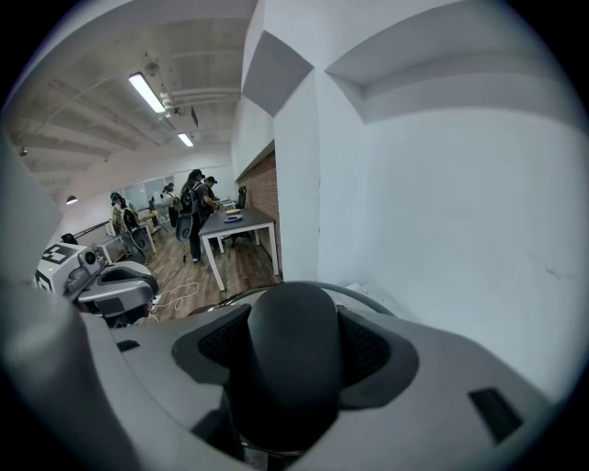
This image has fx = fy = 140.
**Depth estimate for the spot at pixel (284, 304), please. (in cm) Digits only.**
9.9

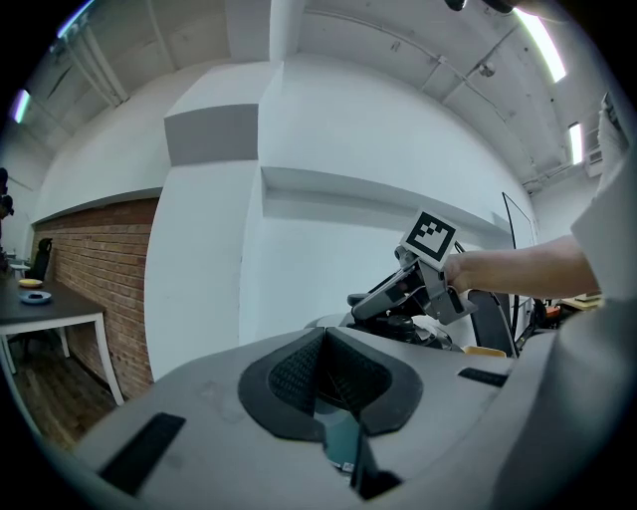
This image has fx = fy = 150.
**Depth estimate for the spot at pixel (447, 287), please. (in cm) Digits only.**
16.8

